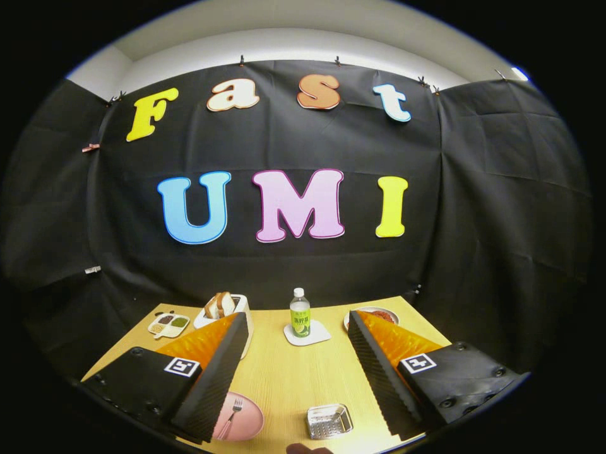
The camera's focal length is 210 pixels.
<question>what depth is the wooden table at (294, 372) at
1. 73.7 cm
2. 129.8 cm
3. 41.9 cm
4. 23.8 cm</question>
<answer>3.</answer>
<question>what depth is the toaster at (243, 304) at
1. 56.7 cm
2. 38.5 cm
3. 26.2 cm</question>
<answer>1.</answer>
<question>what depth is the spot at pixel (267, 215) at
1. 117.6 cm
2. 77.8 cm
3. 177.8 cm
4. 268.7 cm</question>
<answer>2.</answer>
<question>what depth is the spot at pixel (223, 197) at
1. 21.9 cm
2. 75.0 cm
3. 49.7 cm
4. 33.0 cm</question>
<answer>2.</answer>
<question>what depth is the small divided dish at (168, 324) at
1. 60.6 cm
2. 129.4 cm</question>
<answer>1.</answer>
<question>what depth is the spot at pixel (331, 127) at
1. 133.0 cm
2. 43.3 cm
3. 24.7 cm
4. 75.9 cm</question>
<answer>4.</answer>
